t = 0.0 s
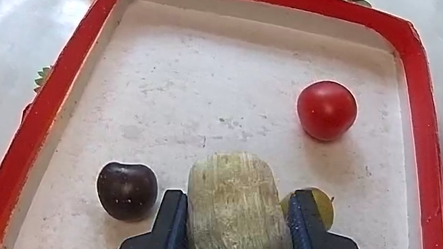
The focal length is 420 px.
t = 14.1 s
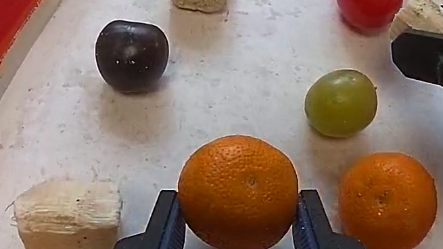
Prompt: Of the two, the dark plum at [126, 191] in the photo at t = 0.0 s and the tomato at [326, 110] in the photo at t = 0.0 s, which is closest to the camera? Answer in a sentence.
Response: Looking at the dark plum at [126, 191] in the photo at t = 0.0 s and the tomato at [326, 110] in the photo at t = 0.0 s, the camera sits closer to the dark plum.

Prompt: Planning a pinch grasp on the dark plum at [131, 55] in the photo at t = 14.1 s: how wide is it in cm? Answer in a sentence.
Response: A gripper closing on the dark plum at [131, 55] in the photo at t = 14.1 s needs an opening of about 2.7 centimetres.

